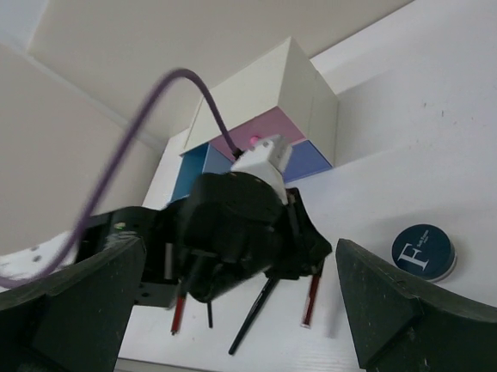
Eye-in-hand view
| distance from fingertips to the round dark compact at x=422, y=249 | 303 mm. |
